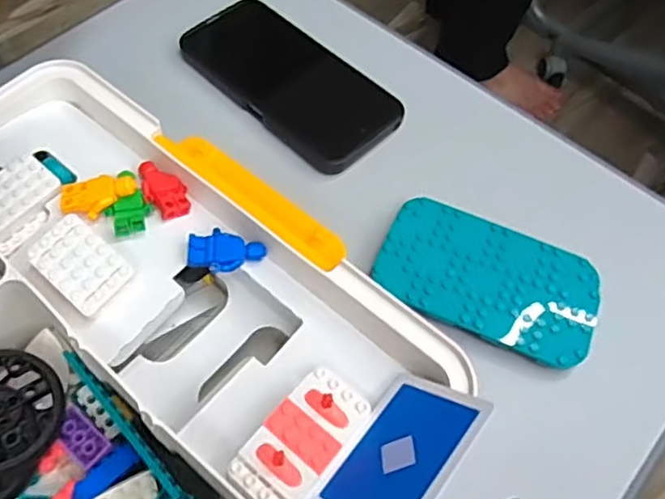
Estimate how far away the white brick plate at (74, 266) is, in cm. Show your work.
Edges: (45, 232), (114, 297)
Real size ≈ 4.7 cm
Size in the image = √((114 − 45)² + (297 − 232)²) = 95 px
Focal length ≈ 640 px
Depth = focal length × real size ÷ size in the image = 640 × 4.7 ÷ 95 = 31.7 cm
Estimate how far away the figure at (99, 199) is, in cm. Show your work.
Edges: (60, 208), (139, 185)
Real size ≈ 4.3 cm
Size in the image = √((139 − 60)² + (208 − 185)²) = 82 px
Depth = focal length × real size ÷ size in the image = 640 × 4.3 ÷ 82 = 33.6 cm
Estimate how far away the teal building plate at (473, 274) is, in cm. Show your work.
Edges: (384, 239), (597, 325)
Real size ≈ 13.9 cm
Size in the image = √((597 − 384)² + (325 − 239)²) = 230 px
Depth = focal length × real size ÷ size in the image = 640 × 13.9 ÷ 230 = 38.7 cm
